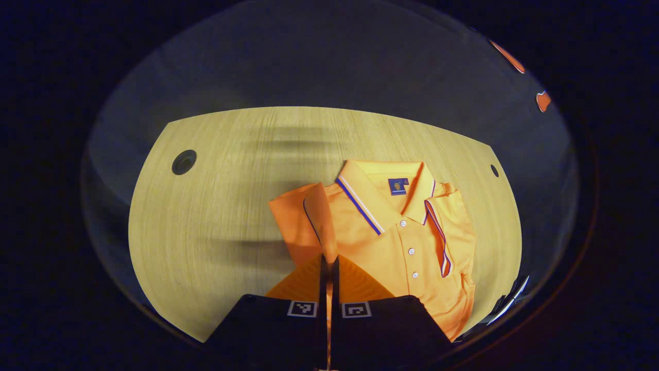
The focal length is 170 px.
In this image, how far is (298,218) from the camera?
0.20 meters

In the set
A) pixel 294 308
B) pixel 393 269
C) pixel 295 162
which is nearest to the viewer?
pixel 294 308

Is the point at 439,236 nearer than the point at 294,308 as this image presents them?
No

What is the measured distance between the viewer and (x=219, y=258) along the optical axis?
158 mm

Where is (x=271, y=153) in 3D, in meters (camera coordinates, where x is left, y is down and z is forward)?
(0.088, -0.063, 0.235)

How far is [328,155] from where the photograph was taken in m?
0.25

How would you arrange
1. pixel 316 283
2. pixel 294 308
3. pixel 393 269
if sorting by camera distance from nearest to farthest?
pixel 294 308, pixel 316 283, pixel 393 269

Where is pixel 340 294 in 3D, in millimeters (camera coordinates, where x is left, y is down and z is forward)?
(-7, 73, 83)

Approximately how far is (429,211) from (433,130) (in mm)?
262

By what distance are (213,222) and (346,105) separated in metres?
0.33

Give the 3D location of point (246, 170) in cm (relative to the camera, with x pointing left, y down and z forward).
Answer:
(12.0, -3.3, 21.8)

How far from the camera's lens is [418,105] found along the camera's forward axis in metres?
0.28

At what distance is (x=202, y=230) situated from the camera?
0.17 m

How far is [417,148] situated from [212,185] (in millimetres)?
374

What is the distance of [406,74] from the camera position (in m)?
0.20

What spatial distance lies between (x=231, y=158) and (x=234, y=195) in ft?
0.23

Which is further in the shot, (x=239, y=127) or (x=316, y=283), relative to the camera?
(x=239, y=127)

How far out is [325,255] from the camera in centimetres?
13.4

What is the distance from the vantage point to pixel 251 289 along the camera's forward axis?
151mm

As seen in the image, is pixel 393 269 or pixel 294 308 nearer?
pixel 294 308

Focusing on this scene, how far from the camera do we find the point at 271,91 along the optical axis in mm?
242

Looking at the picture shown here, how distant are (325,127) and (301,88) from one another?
0.321ft

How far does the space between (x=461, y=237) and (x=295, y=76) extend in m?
0.43
